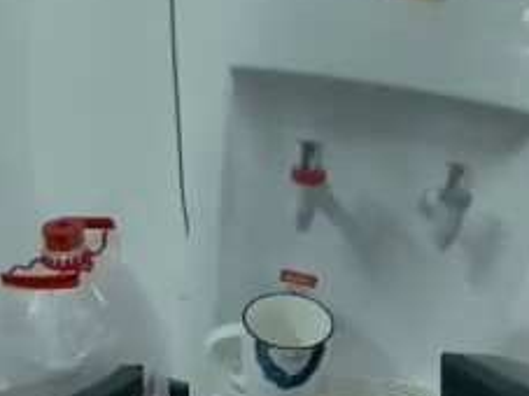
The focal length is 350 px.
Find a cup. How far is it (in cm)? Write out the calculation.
Pixel: (283, 336)
Edge pixels: (244, 307), (314, 386)
Span in the image = √((314 − 244)² + (386 − 307)²) = 106 px
Physical span ≈ 8.8 cm
Depth = focal length × physical span / span in the image = 350 × 8.8 / 106 = 29.1 cm
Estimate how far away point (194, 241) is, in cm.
28.6
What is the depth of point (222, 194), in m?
0.273
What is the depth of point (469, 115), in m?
0.245
